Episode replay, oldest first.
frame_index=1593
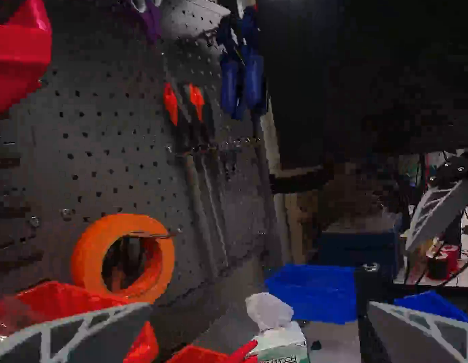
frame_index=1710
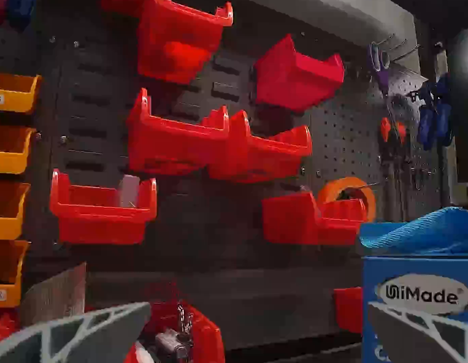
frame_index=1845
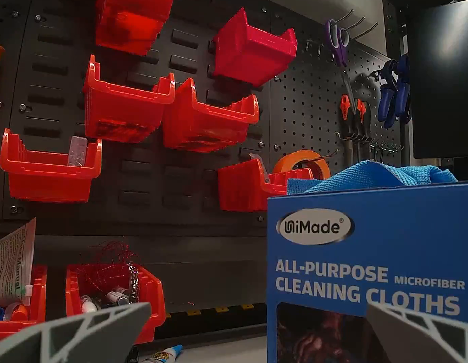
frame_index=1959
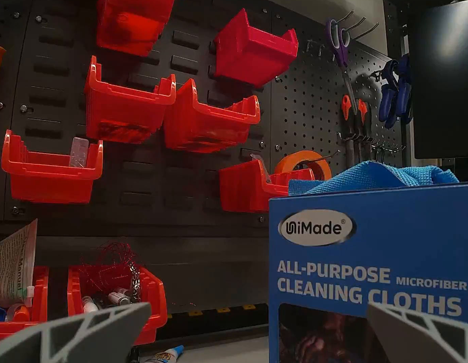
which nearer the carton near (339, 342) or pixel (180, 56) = The carton near (339, 342).
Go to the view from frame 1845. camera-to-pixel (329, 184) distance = 30.1 cm.
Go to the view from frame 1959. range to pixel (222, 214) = 61.2 cm.
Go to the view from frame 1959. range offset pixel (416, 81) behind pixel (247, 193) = 21.0 cm.
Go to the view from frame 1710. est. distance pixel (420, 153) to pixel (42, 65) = 85.0 cm.
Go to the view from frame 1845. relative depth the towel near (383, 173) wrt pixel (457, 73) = -40.1 cm.
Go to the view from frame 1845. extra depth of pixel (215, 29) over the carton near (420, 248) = 50.2 cm.
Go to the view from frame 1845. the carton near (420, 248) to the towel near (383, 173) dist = 11.8 cm.
